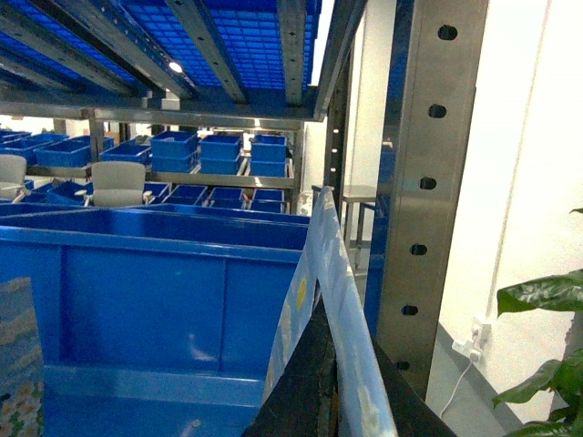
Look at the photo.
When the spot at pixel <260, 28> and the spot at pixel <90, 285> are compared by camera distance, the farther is the spot at pixel <260, 28>.
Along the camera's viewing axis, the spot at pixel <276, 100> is 96.6 centimeters out.
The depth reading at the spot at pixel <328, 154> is 90.7 centimeters.
